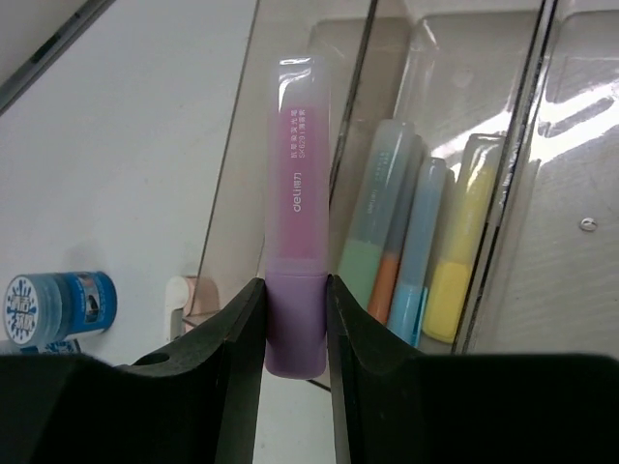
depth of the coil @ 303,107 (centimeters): coil not visible
the pink highlighter @ 298,193 ↔ pixel 529,320 distance (centimeters): 15.5
